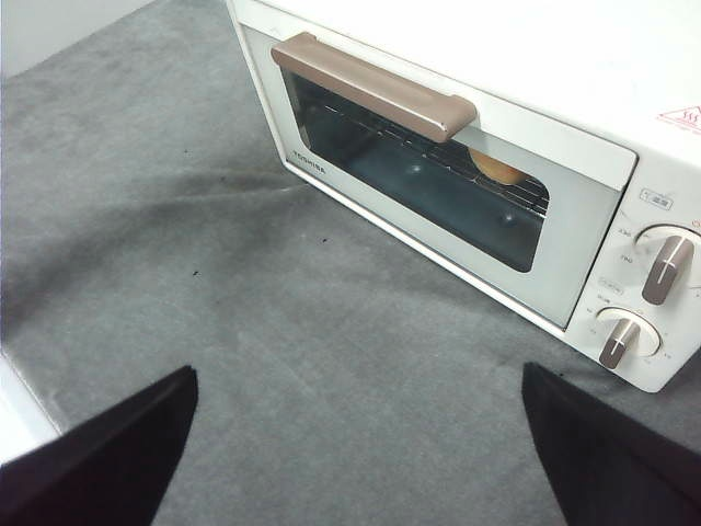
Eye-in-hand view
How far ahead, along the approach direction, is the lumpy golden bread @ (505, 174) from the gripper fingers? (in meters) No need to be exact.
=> ~0.19 m
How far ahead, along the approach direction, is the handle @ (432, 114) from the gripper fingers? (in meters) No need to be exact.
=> ~0.16 m
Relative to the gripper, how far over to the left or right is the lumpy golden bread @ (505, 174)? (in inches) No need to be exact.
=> 3 in to the right
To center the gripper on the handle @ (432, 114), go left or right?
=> right
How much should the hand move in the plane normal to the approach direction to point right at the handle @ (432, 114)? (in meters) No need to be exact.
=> 0.04 m to the right / 0.05 m up
